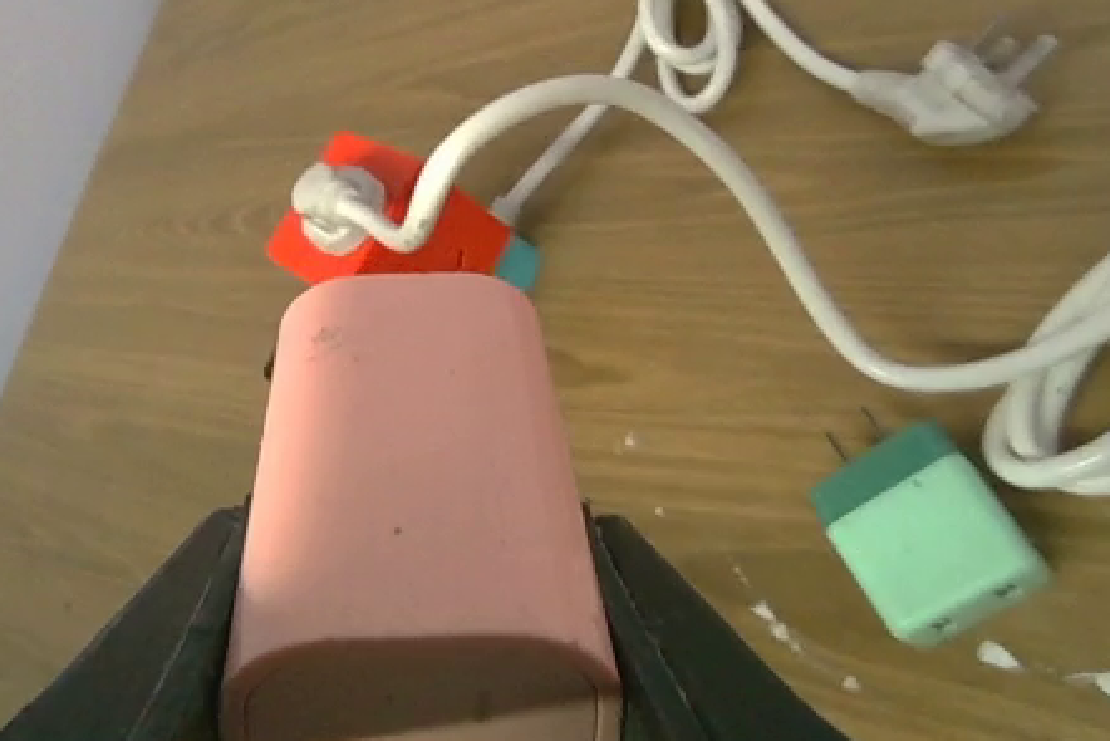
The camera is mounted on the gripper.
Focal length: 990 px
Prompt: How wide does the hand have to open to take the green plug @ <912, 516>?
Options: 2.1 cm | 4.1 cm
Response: 4.1 cm

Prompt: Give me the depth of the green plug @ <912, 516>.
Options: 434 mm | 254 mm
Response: 254 mm

